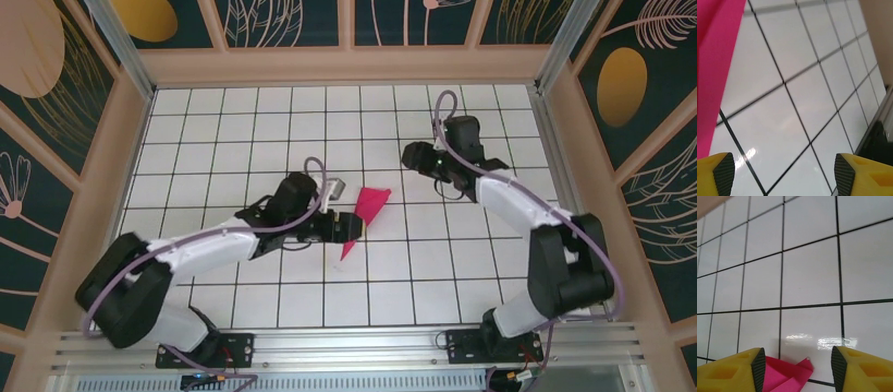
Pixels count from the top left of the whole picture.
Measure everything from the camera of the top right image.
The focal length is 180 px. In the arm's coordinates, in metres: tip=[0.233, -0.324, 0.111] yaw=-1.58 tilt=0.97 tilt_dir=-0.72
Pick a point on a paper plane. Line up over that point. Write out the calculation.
Paper plane: pixel (698, 74)
Where the gripper would land: (712, 150)
Gap right in the picture ~ -0.022 m
Gap up in the picture ~ 0.067 m
Picture right, in the arm's axes = (cos(yaw), sin(yaw)) = (cos(-1.58), sin(-1.58)) = (-0.009, -1.000)
Picture up, in the arm's axes = (-sin(yaw), cos(yaw)) = (1.000, -0.009)
Move = gap right * picture right + gap up * picture up = -0.022 * (-0.009, -1.000) + 0.067 * (1.000, -0.009) = (0.067, 0.021) m
Goal = tip + move = (0.233, -0.324) + (0.067, 0.021) = (0.300, -0.303) m
Distance to move = sqrt(0.067**2 + 0.021**2) = 0.070 m
Already lined up (within 0.02 m)? 0.070 >= 0.02, so no
